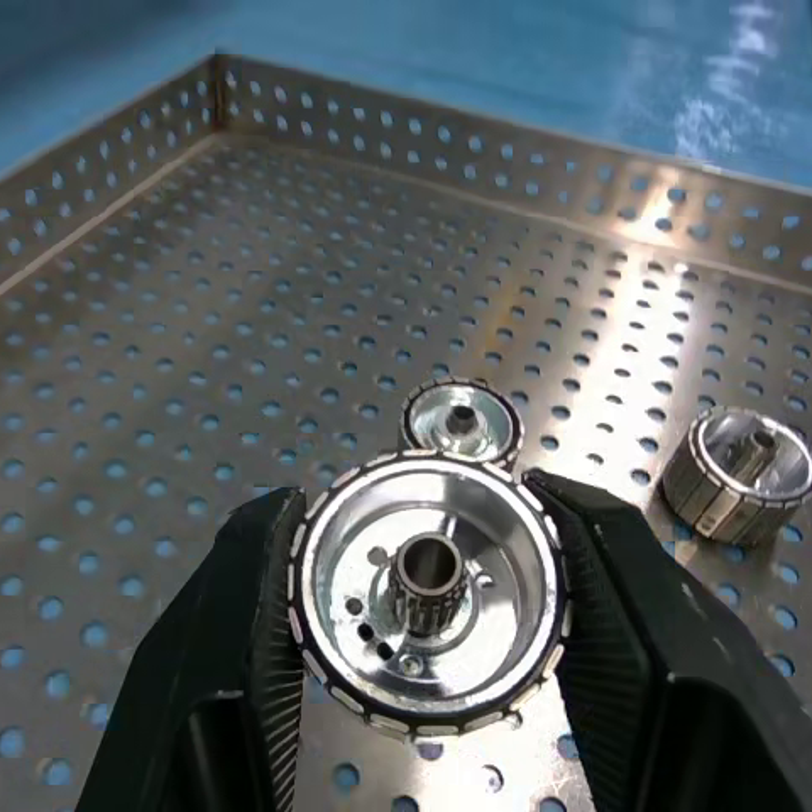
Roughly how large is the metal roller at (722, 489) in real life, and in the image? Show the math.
True size ~ 4.2 cm
Endpoints: (690, 524), (783, 427)
Size in pixels = sqrt((783 - 690)**2 + (524 - 427)**2) = 134 px
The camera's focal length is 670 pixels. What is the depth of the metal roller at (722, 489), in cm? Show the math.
Depth = focal length * true size / size in pixels = 670 * 4.2 / 134 = 21.0 cm
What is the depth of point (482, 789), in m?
0.162
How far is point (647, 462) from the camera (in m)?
0.234
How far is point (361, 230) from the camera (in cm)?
32.5
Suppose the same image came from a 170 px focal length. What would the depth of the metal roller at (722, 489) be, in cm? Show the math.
Depth = focal length * true size / size in pixels = 170 * 4.2 / 134 = 5.3 cm
